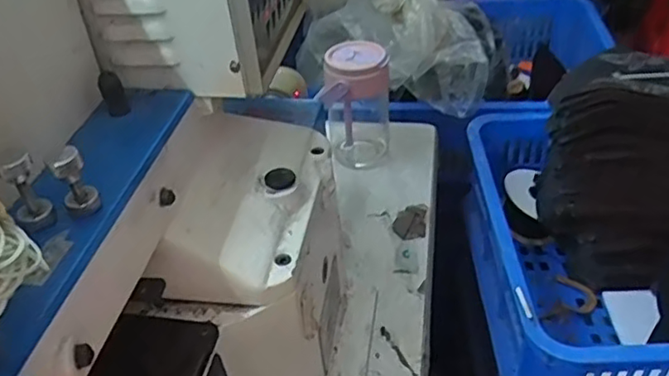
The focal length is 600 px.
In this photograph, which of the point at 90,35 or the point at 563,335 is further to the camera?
the point at 563,335

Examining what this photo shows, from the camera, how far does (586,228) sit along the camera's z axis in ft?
2.518

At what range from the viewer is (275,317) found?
42.2cm

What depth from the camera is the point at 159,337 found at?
1.274 feet

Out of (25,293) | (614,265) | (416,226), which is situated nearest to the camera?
(25,293)

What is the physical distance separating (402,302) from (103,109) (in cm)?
36.5

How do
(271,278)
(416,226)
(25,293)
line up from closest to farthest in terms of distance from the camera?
(25,293) < (271,278) < (416,226)

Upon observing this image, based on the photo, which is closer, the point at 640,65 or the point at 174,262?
the point at 174,262

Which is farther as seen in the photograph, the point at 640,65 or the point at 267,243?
the point at 640,65

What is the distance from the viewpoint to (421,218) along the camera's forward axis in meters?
0.716

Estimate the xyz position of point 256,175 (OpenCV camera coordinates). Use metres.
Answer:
(-0.061, -0.009, 0.467)

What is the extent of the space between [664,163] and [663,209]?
5.6 cm

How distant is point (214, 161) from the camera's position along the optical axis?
0.446m

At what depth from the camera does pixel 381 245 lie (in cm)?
70.1

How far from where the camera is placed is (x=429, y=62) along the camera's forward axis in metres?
0.827

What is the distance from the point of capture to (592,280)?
80.6 centimetres

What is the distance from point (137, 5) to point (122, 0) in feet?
0.040

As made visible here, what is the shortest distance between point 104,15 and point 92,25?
0.012 meters

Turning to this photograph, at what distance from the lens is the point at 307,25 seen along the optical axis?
3.917ft

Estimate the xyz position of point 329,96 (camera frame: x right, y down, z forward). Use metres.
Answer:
(-0.006, -0.116, 0.765)

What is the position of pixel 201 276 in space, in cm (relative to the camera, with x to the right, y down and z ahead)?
(-8.9, 5.9, 40.5)

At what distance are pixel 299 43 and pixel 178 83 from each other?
80.5cm

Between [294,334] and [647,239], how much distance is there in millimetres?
513
